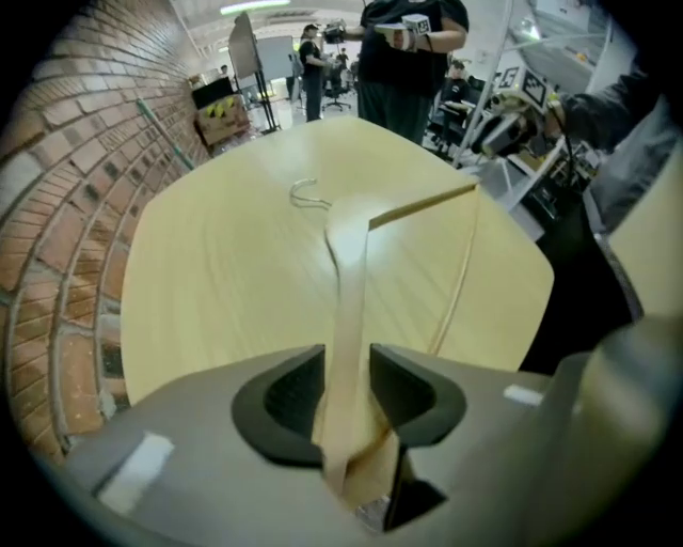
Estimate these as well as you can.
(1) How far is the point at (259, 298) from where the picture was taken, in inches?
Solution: Depth: 4.9 inches.
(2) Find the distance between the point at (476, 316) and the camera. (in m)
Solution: Roughly 0.116 meters from the viewpoint.
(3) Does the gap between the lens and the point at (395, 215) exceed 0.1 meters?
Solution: yes
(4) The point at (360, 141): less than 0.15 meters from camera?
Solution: no
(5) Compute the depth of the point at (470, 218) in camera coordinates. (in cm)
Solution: The depth is 17.1 centimeters.
